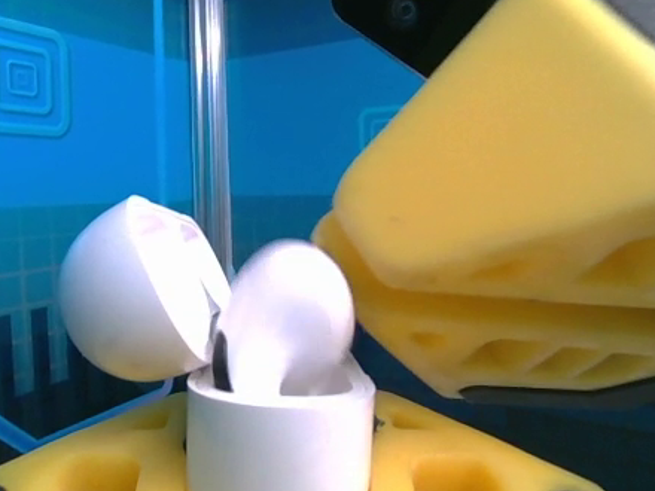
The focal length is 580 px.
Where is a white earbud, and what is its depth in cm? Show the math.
Location: (291, 313)
Edge pixels: (224, 317), (353, 317)
Size in the image = 353 - 224 = 129 px
True size ≈ 1.4 cm
Distance from the camera = focal length * true size / size in the image = 580 * 1.4 / 129 = 6.3 cm
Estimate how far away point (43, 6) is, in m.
0.614
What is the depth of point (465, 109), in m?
0.061
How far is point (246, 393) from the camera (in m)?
0.061
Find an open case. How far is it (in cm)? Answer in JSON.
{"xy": [277, 475], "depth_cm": 5.4}
